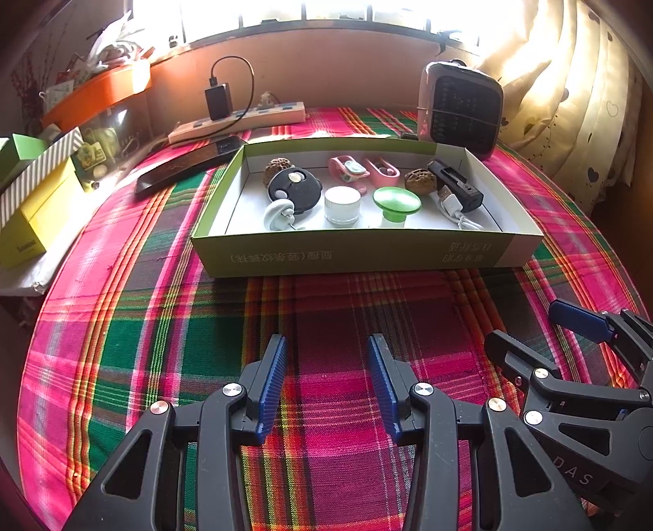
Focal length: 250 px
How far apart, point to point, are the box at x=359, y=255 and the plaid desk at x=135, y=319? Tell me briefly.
Straight-line distance, the box at x=359, y=255 to the plaid desk at x=135, y=319: 157 millimeters.
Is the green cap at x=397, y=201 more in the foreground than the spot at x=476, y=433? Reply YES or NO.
NO
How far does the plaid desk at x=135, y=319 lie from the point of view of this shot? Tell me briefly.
The distance from the camera to the plaid desk at x=135, y=319 is 136 millimeters.
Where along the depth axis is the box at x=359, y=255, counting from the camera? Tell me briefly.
The z-distance from the camera to the box at x=359, y=255 is 143 millimeters.
